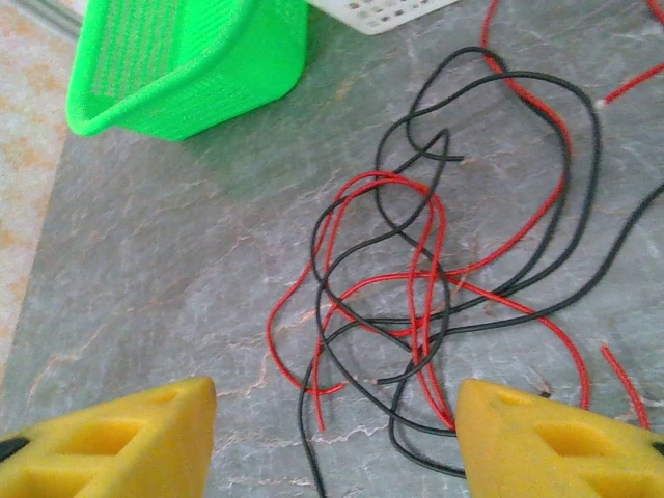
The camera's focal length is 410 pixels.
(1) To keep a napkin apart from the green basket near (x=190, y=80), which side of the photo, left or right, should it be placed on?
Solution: Right
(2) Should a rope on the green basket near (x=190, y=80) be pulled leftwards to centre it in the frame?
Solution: No
